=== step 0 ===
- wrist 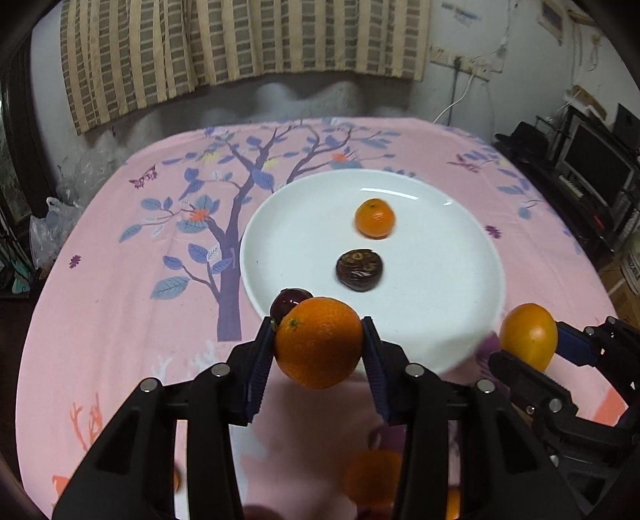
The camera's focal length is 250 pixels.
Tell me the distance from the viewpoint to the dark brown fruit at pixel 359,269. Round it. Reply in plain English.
It's roughly 20 cm from the lens.

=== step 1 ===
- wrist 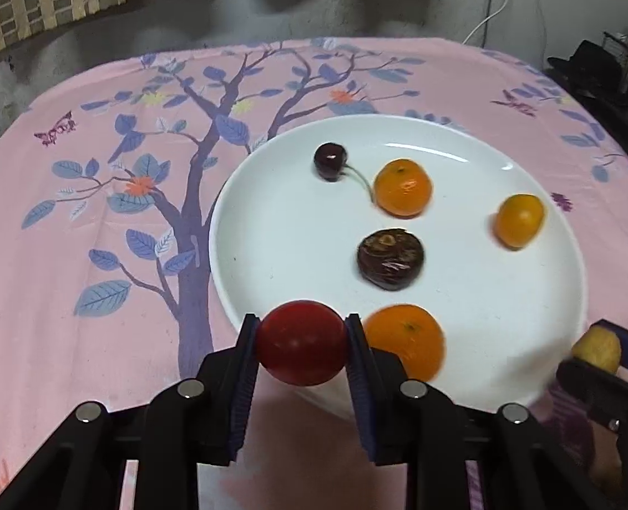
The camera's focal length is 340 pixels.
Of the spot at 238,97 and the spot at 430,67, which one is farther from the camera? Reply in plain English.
I'd go with the spot at 430,67.

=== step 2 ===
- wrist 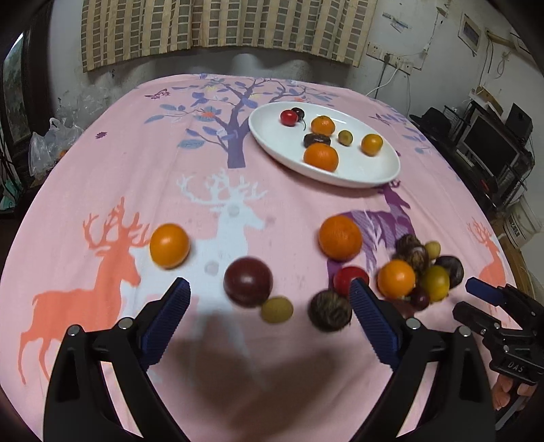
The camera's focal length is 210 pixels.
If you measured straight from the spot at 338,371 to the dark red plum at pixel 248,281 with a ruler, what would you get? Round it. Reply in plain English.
Somewhere around 11 cm.

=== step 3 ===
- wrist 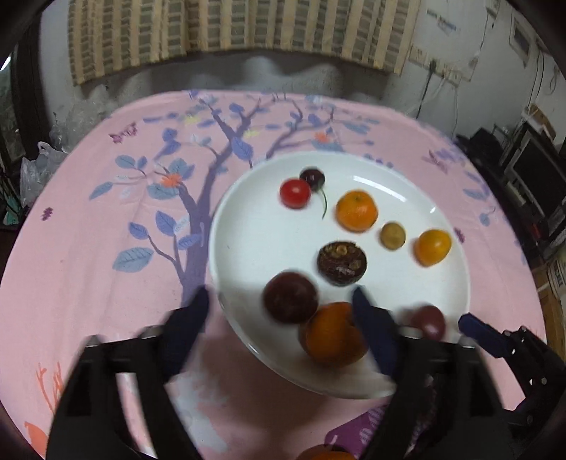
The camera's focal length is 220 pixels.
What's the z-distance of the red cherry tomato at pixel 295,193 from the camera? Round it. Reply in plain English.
The depth is 21 cm.

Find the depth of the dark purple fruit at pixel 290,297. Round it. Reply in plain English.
The camera is 13 cm from the dark purple fruit at pixel 290,297.

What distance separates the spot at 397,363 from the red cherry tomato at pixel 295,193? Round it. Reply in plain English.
roughly 17 cm

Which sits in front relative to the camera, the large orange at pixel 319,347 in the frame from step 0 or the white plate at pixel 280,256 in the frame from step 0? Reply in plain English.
Closer: the large orange

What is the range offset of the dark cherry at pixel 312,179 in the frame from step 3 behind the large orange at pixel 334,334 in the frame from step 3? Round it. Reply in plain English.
That's about 11 cm.

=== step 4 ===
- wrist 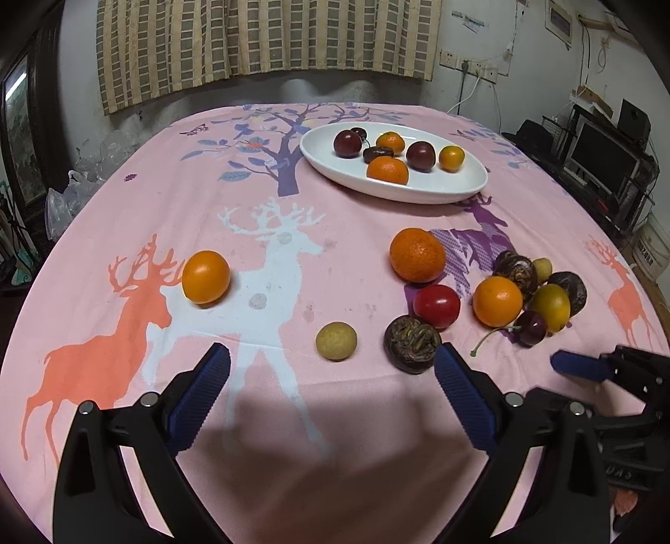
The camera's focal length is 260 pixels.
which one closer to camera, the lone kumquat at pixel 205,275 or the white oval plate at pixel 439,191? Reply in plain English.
The lone kumquat, I think.

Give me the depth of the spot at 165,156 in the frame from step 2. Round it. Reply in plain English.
Around 26 cm.

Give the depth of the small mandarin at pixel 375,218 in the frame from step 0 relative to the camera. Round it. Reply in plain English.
Depth: 24 cm.

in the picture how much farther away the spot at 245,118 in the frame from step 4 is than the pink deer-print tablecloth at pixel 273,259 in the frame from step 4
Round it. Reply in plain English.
Approximately 26 cm.

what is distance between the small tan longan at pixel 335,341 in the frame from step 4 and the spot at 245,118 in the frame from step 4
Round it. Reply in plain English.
~53 cm

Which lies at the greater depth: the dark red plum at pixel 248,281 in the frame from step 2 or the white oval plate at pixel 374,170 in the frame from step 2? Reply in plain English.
The white oval plate is further away.

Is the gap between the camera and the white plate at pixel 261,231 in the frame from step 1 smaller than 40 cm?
yes

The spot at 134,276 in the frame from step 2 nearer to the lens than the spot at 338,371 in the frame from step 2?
no

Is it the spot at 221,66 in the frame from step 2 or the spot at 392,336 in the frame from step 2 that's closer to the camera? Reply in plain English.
the spot at 392,336 in the frame from step 2

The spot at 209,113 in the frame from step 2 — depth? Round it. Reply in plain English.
Approximately 35 cm.

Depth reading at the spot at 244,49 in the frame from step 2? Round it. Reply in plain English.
I'd say 74 cm.

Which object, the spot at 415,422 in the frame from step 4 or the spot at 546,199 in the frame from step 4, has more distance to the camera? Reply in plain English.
I think the spot at 546,199 in the frame from step 4.

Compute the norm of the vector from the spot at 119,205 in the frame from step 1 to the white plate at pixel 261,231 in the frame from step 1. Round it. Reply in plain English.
Estimated: 13 cm.

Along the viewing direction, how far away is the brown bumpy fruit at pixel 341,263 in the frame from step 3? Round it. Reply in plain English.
Approximately 16 cm.

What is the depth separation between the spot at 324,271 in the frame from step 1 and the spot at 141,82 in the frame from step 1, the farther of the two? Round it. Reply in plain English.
16 cm, approximately.

